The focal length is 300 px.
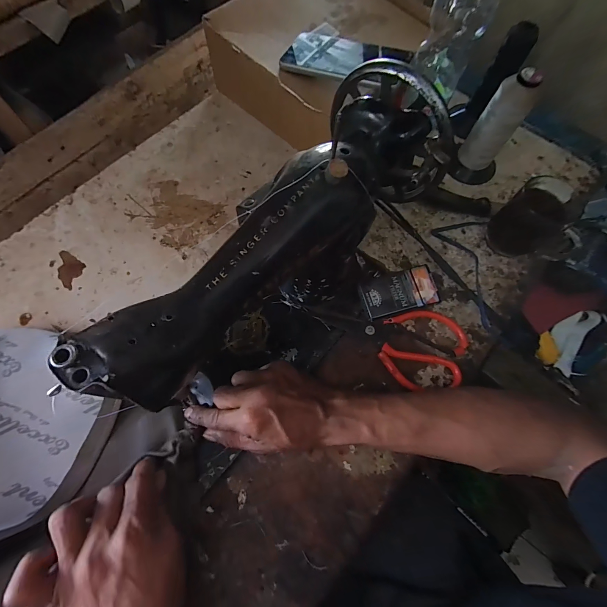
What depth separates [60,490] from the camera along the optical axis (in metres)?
0.308

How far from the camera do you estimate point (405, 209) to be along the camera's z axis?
17.88 inches

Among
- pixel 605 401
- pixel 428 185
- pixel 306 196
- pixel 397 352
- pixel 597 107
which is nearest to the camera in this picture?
pixel 306 196

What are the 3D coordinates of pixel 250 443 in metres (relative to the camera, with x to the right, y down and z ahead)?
(-0.055, 0.145, 0.312)

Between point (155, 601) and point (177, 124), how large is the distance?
1.903 ft

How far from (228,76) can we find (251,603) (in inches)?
25.53

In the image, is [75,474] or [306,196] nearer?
[306,196]

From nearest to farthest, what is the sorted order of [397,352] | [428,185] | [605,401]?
[428,185]
[397,352]
[605,401]

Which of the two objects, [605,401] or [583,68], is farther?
[583,68]

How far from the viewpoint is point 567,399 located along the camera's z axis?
436mm

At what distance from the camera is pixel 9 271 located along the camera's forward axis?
1.289 ft

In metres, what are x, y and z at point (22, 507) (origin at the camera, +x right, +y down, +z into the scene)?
(-0.283, 0.206, 0.299)

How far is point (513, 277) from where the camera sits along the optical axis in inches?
16.48

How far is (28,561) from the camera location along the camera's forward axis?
0.716 ft

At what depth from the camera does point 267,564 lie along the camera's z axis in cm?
29.6

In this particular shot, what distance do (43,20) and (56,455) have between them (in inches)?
20.37

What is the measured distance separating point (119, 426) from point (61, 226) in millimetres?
291

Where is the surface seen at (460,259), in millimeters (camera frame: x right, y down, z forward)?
(219, -62, 427)

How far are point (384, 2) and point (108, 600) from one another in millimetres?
776

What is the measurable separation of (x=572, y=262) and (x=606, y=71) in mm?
308

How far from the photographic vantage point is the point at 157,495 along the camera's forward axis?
271mm

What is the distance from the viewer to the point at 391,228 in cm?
44.0

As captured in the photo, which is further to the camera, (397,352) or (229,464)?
(397,352)
